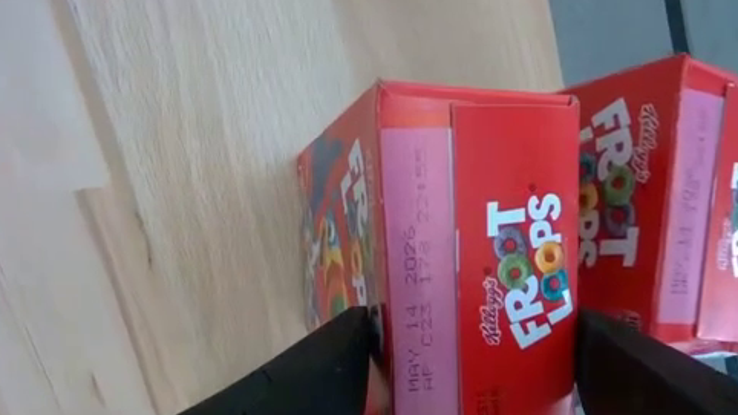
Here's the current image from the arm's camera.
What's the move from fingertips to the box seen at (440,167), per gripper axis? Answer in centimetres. left: 1, up: 4, back: 1
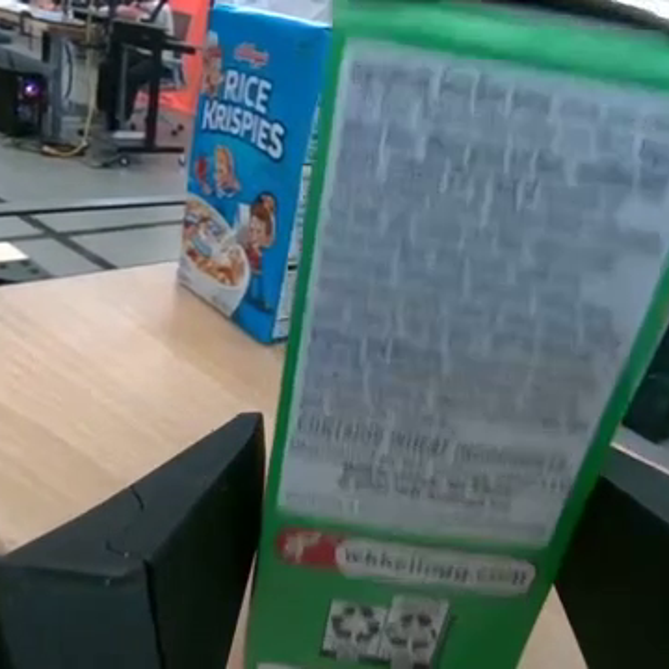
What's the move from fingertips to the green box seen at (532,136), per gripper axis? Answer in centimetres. right: 1, up: 5, back: 3
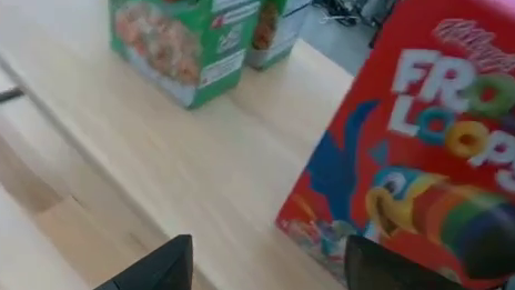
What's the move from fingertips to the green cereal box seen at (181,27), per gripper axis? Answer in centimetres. left: 4, up: 7, forward: 10
